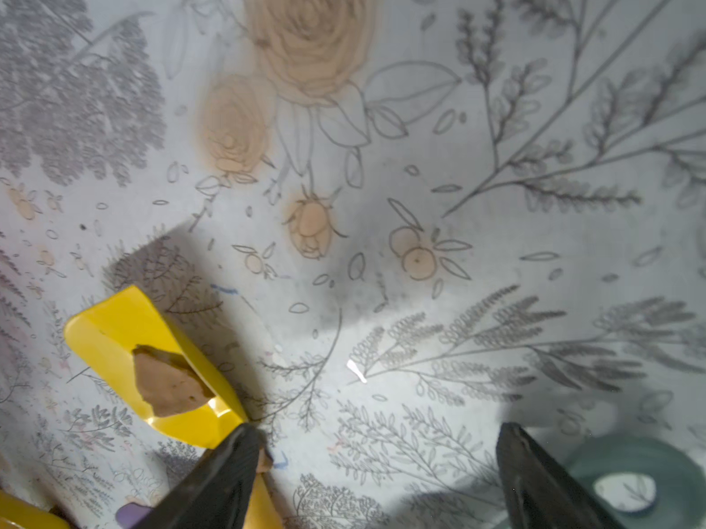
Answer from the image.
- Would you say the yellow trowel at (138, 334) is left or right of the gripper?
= left
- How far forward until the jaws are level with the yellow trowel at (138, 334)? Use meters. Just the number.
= 0.040
